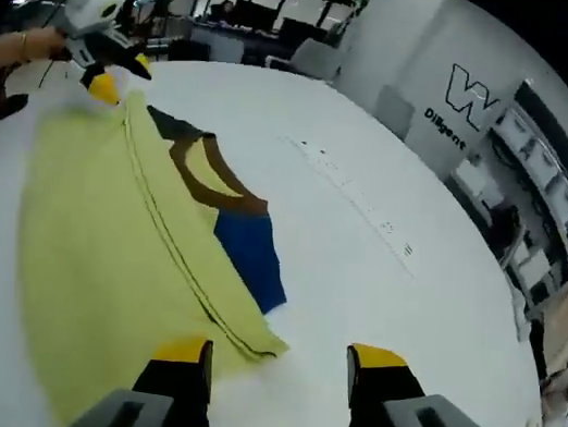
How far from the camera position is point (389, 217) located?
0.321 m

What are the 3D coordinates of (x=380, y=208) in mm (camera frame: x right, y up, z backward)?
(146, 10, -327)

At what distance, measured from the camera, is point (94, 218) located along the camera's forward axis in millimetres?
140

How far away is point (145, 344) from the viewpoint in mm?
105

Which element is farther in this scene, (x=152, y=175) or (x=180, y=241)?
(x=152, y=175)

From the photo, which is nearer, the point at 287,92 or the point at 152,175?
the point at 152,175

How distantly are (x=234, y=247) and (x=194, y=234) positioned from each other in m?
0.034

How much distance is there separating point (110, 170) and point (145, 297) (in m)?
0.138

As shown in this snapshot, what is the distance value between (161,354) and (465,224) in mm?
762

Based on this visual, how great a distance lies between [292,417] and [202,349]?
0.091m

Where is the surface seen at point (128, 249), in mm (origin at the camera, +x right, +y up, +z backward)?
(-113, -24, -138)

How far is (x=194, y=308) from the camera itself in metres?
0.132

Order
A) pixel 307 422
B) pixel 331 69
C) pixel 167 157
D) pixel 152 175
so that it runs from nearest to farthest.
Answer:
pixel 307 422 → pixel 152 175 → pixel 167 157 → pixel 331 69

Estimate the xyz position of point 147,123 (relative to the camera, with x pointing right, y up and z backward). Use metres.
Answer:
(-0.173, 0.122, -0.243)

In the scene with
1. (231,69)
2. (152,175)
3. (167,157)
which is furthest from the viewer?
(231,69)

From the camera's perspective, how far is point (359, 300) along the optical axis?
0.650 ft

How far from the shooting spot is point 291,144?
34.1cm

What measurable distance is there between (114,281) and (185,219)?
0.250 ft

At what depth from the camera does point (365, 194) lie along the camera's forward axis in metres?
0.334

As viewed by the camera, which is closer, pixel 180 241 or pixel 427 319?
pixel 180 241

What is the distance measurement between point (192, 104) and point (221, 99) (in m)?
0.066

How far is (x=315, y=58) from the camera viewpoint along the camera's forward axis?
1781 millimetres

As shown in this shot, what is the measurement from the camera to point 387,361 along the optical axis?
75 mm
